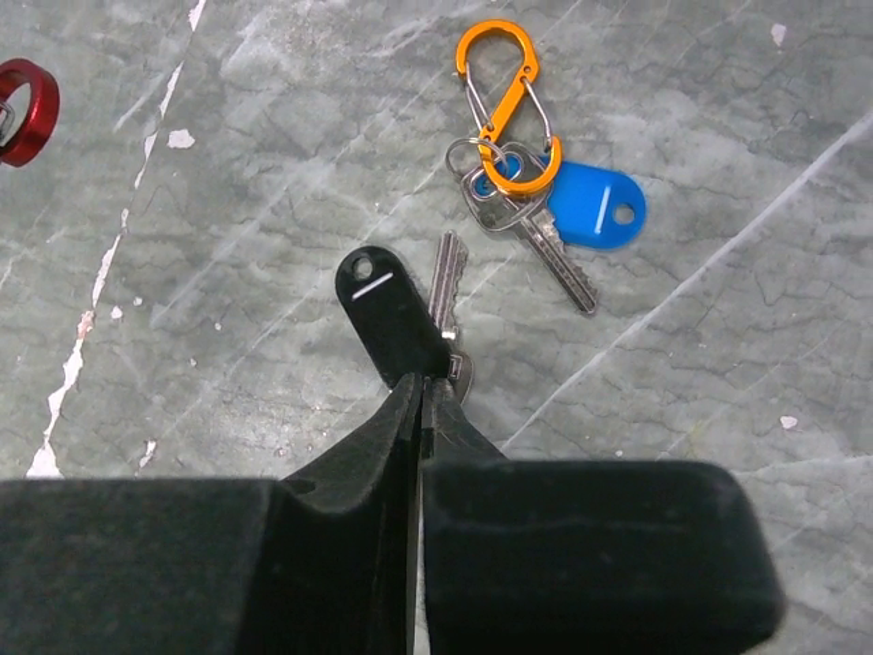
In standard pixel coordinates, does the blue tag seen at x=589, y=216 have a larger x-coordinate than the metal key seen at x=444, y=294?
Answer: yes
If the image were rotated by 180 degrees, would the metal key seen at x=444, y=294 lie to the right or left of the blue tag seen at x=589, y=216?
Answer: right
